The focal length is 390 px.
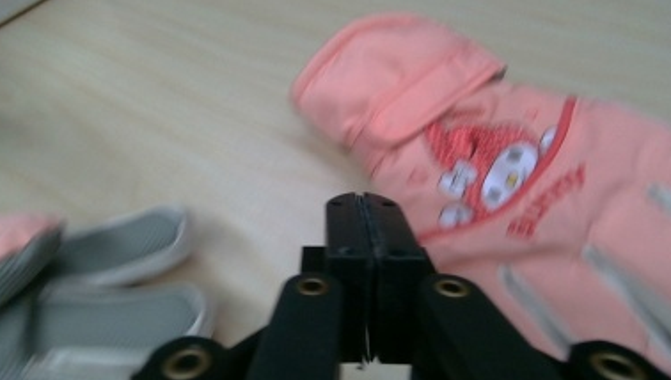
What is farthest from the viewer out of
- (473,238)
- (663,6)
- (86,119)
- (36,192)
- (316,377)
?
(663,6)

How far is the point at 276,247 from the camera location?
0.588ft

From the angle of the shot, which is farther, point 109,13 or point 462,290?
point 109,13

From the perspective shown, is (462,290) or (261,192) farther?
(261,192)

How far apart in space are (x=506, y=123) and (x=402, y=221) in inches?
3.45

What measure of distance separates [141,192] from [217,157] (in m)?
0.044

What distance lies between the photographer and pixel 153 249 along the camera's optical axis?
0.494ft

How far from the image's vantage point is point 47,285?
0.143m

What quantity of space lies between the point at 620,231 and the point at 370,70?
114 mm

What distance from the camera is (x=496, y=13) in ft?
0.882

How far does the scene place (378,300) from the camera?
76 mm

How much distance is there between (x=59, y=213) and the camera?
0.642 ft

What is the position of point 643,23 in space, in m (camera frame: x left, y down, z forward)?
(-0.193, -0.104, 0.250)

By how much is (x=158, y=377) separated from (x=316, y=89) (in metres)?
0.155

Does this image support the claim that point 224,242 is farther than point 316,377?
Yes

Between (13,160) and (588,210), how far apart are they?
290 millimetres

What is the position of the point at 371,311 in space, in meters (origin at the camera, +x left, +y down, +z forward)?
(-0.007, 0.025, 0.078)

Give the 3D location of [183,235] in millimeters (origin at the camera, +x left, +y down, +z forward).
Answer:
(62, 18, 154)

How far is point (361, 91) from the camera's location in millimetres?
175

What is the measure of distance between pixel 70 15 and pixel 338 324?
365mm

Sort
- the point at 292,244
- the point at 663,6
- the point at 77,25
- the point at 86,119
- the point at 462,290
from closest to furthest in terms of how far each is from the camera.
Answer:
the point at 462,290 → the point at 292,244 → the point at 86,119 → the point at 663,6 → the point at 77,25

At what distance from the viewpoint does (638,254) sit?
12.7 centimetres

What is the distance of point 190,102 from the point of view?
0.781 feet
